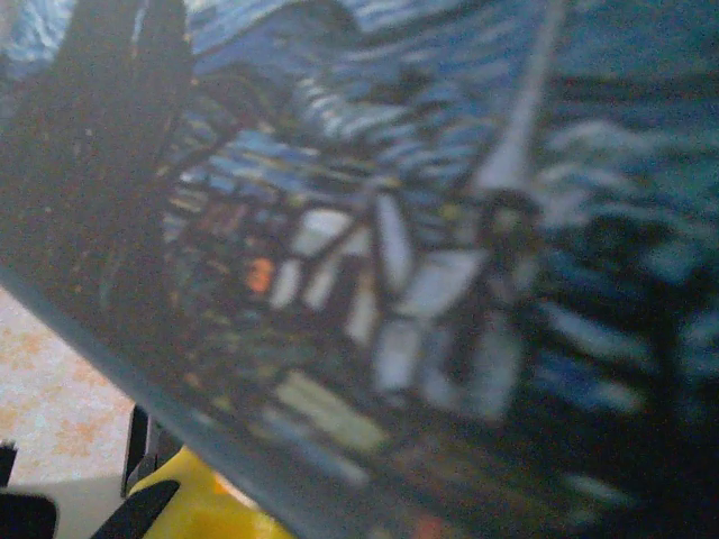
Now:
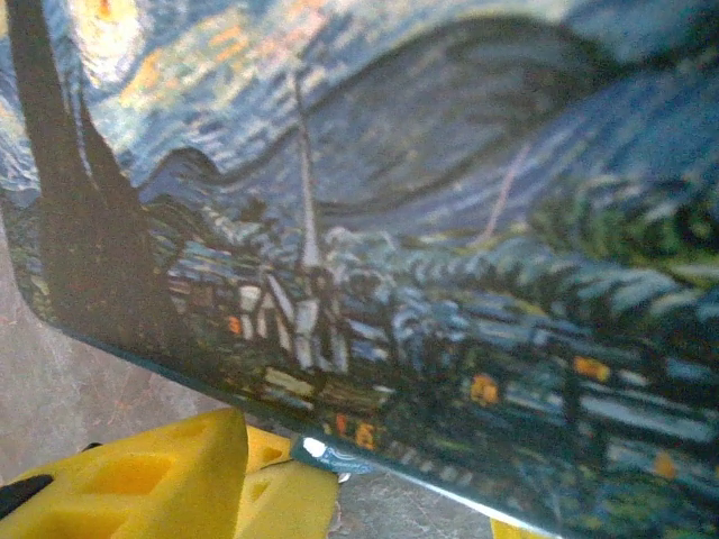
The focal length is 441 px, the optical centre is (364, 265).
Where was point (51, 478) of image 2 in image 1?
on the gripper
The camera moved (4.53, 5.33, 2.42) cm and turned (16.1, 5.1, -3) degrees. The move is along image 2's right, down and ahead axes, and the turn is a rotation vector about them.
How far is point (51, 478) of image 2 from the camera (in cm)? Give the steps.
Same point in image 1: it moves with the camera, so can't triangulate
Depth by eye ≈ 6.3 cm
